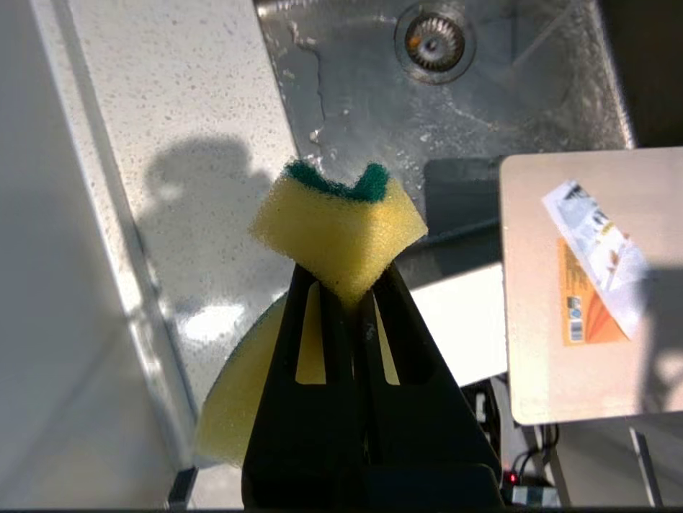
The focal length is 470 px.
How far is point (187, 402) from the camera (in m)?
0.395
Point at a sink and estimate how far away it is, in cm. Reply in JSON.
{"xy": [569, 102], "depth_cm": 65.8}
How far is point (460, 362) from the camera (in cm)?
42.1
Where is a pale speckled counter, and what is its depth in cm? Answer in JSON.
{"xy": [188, 102], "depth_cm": 39.7}
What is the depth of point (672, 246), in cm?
44.0
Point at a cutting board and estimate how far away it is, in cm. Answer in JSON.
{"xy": [671, 333], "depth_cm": 44.3}
